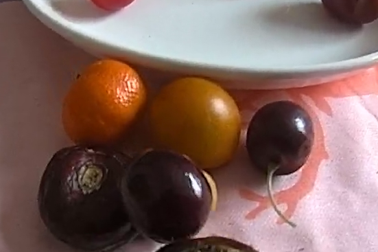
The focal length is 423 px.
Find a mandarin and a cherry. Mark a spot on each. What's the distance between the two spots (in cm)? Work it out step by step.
Mandarin: pixel (103, 102), depth ≈ 15.4 cm
Cherry: pixel (279, 137), depth ≈ 15.6 cm
Offset in the image plane ≈ 6.6 cm
Depth offset = 15.6 - 15.4 = 0.2 cm
Distance = √(offset in the image plane² + depth offset²) = √(6.6² + 0.2²) = 6.6 cm
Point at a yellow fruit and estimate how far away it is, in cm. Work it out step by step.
Position in the image: (195, 121)
Edges: (149, 98), (240, 139)
Span in pixels = √((240 - 149)² + (139 - 98)²) = 100 px
Real span ≈ 3.8 cm
Distance = focal length · real span / span in pixels = 423 · 3.8 / 100 = 16.1 cm
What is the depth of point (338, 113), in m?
0.199
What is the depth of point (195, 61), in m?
0.160
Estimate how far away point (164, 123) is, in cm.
15.5
